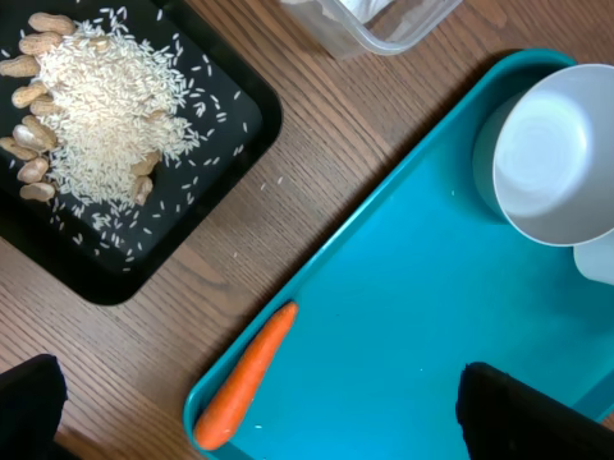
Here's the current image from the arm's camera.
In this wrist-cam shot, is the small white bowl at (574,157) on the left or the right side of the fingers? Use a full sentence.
Aligning the TCP with the small white bowl at (574,157) requires a shift to the right.
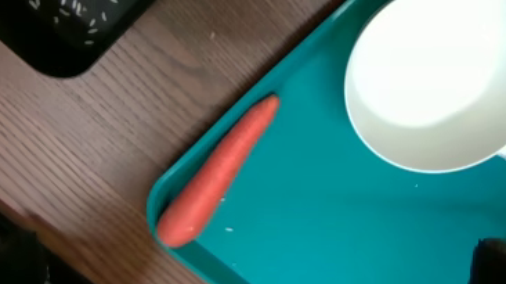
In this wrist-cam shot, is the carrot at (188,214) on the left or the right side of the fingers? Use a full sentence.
Aligning the TCP with the carrot at (188,214) requires a shift to the left.
